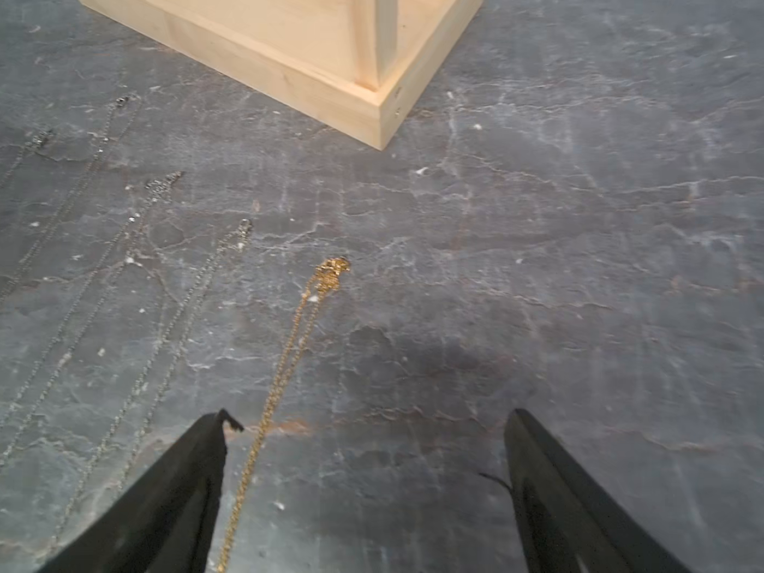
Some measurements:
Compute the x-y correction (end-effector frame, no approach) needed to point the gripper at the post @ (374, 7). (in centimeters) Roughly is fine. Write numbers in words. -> Right: zero centimetres, up: ten centimetres
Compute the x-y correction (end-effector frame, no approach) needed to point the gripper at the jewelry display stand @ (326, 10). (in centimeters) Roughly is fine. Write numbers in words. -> Left: three centimetres, up: eleven centimetres
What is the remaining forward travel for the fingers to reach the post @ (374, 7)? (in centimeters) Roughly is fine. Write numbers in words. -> Fourteen centimetres
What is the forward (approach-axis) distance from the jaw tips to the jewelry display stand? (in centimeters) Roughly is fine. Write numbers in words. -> Twenty-seven centimetres
